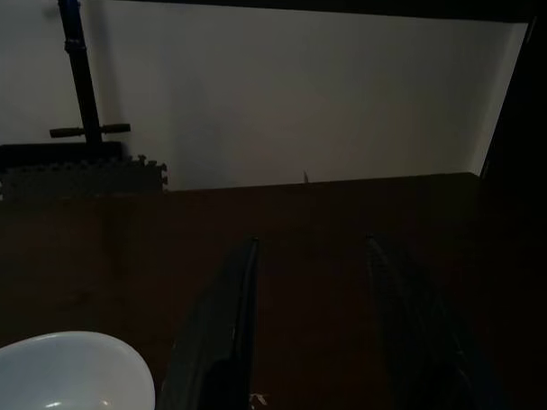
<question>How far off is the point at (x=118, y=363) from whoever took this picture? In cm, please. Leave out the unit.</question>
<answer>26.3</answer>
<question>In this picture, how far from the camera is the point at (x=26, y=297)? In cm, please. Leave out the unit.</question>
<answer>34.4</answer>
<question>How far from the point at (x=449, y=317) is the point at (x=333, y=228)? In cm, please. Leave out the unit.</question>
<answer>41.4</answer>
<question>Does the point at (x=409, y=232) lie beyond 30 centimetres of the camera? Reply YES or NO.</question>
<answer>YES</answer>
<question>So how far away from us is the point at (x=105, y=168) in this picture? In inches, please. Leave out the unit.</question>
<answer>46.5</answer>
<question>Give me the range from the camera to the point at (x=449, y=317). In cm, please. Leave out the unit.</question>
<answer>7.3</answer>
